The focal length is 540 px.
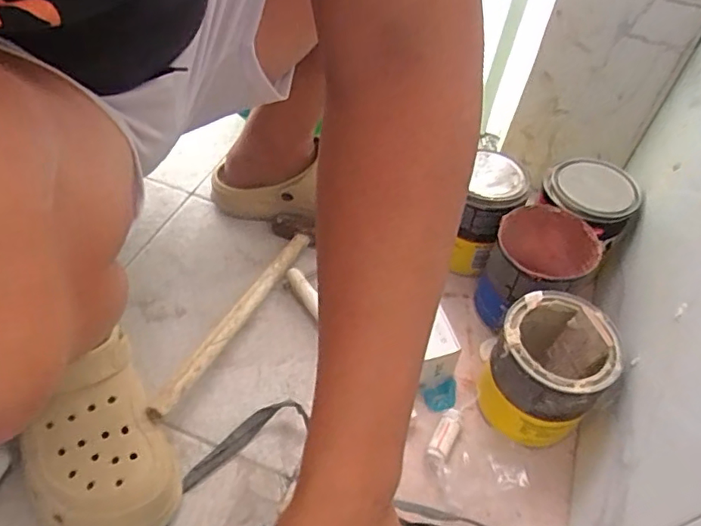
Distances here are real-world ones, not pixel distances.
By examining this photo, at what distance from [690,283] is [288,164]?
17.96 inches

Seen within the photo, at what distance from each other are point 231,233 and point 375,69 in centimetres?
47.8

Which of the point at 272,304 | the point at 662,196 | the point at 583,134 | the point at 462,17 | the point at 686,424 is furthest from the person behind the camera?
the point at 583,134

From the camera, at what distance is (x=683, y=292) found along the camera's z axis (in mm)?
448

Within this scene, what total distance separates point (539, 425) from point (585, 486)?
0.215 feet

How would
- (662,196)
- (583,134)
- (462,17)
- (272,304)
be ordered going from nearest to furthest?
1. (462,17)
2. (662,196)
3. (272,304)
4. (583,134)

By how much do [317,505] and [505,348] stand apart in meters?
0.26

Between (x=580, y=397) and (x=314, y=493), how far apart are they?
0.886ft

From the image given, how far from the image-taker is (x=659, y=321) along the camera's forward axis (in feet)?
1.54

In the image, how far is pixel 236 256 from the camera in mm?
706

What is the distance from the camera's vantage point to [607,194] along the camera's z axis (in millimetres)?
615

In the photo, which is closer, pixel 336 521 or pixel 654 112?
pixel 336 521

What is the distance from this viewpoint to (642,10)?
1.992ft

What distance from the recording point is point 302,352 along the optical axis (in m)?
0.62

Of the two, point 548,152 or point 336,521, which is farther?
point 548,152

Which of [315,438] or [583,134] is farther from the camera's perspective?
[583,134]

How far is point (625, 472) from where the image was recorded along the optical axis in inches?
16.80

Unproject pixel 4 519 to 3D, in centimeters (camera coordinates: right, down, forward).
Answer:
(-30.4, 22.5, 48.0)

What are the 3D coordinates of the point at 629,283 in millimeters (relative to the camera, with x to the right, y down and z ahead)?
(299, 22, 577)

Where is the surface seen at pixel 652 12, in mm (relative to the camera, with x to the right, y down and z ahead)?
(338, -280, 602)

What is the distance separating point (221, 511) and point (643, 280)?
46.9cm

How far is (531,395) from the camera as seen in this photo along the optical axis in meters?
0.48

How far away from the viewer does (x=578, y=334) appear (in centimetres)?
50.8
